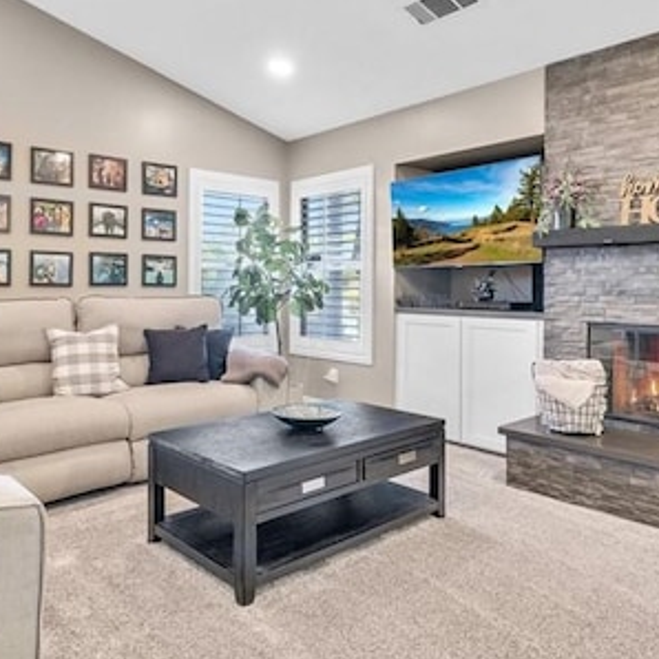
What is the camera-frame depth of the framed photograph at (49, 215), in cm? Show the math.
Edges: (29, 217), (74, 217)
Physical span parallel to the image plane ~ 31.4 cm
Span in the image = 74 - 29 = 45 px
Focal length ~ 620 px
Depth = focal length * physical span / span in the image = 620 * 31.4 / 45 = 432.6 cm
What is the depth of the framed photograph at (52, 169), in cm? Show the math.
Edges: (30, 166), (74, 166)
Physical span parallel to the image plane ~ 31.3 cm
Span in the image = 74 - 30 = 44 px
Depth = focal length * physical span / span in the image = 620 * 31.3 / 44 = 441.0 cm
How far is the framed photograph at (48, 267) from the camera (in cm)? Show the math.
Edges: (29, 269), (73, 269)
Physical span parallel to the image plane ~ 31.4 cm
Span in the image = 73 - 29 = 44 px
Depth = focal length * physical span / span in the image = 620 * 31.4 / 44 = 442.5 cm
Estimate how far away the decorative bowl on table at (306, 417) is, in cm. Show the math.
Edges: (272, 414), (341, 414)
Physical span parallel to the image plane ~ 30.9 cm
Span in the image = 341 - 272 = 69 px
Depth = focal length * physical span / span in the image = 620 * 30.9 / 69 = 277.7 cm
